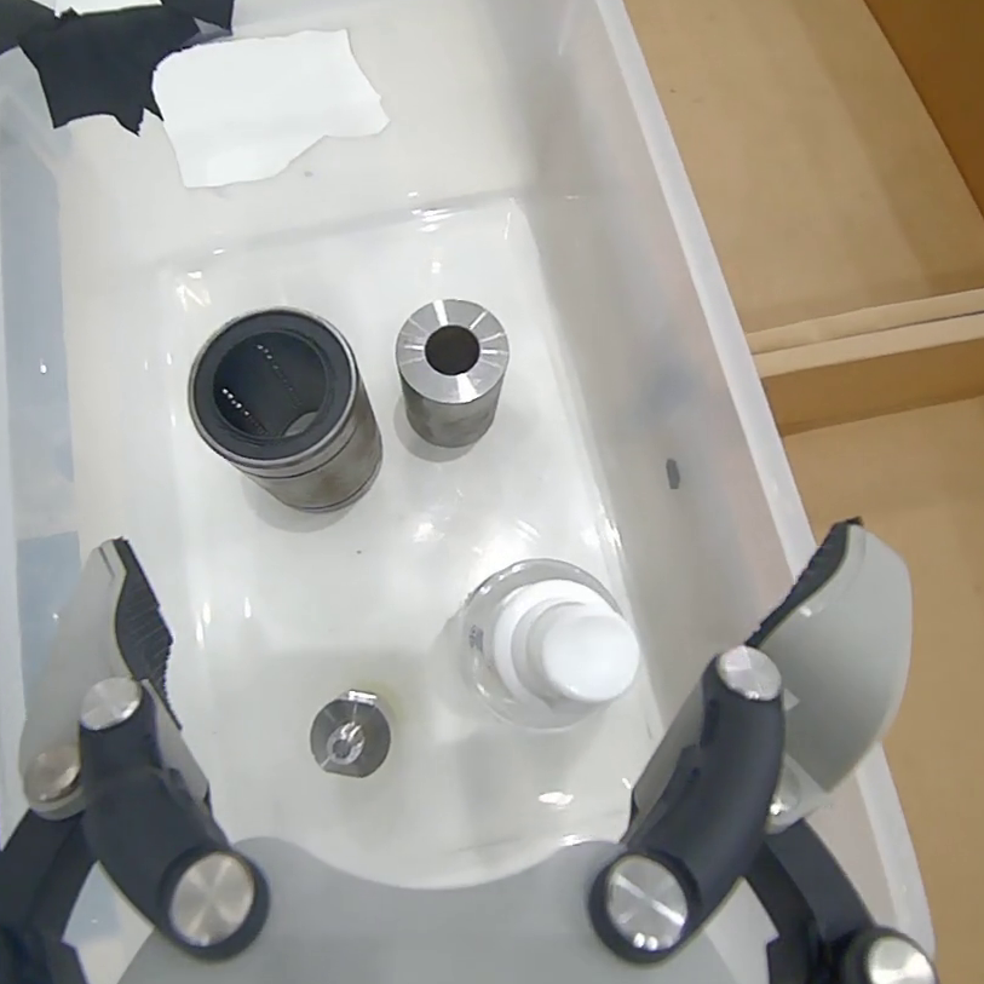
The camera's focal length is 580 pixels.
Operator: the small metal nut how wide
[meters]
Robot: 0.024 m
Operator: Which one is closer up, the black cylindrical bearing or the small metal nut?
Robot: the small metal nut
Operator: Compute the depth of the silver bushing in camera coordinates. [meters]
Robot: 0.206 m
